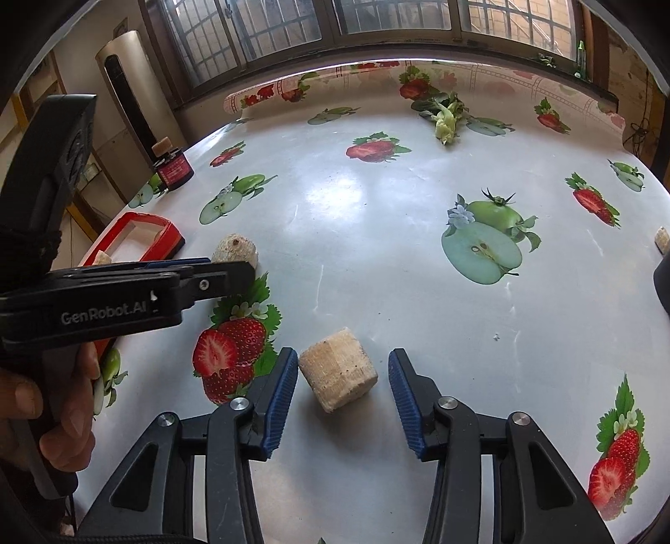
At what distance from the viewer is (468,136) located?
261 millimetres

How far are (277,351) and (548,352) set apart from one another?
160 millimetres

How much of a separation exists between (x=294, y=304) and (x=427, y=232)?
0.347ft

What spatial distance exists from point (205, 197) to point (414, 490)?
36.2 cm

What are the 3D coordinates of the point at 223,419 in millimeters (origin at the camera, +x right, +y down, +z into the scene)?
(-37, 41, 68)

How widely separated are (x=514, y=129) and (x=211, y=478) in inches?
18.48

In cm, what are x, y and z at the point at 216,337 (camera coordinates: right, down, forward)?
(-8.5, 3.3, 15.9)

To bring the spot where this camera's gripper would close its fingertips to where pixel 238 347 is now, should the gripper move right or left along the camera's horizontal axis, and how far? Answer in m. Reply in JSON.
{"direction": "left", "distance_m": 0.067}

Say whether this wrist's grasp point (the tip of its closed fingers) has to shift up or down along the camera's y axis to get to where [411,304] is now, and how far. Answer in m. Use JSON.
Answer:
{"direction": "up", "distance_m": 0.027}

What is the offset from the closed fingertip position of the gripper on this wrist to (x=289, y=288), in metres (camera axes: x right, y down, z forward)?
(-0.036, -0.036, 0.041)

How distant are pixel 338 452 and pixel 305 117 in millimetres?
507

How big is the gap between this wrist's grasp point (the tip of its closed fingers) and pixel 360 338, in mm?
17

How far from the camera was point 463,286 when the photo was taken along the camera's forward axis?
0.478 feet

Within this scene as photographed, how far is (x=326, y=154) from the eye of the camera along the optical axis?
279 mm

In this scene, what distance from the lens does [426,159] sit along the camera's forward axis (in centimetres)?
23.6

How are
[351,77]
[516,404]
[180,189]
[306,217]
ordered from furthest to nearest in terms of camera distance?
[351,77]
[180,189]
[306,217]
[516,404]

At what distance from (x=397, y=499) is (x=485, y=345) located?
0.302ft

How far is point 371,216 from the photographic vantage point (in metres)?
0.197

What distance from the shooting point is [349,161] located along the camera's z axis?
0.258 m

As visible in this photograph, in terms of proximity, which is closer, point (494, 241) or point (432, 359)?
point (432, 359)

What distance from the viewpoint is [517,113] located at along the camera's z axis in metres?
0.295

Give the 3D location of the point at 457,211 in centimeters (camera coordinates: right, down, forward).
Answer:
(9.2, -6.1, 18.3)

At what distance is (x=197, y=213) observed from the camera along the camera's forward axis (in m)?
0.269

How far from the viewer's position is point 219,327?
0.164 metres

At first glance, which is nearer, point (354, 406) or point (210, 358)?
point (354, 406)

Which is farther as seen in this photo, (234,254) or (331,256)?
(331,256)

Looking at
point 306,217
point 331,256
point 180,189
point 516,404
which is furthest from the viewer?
point 180,189
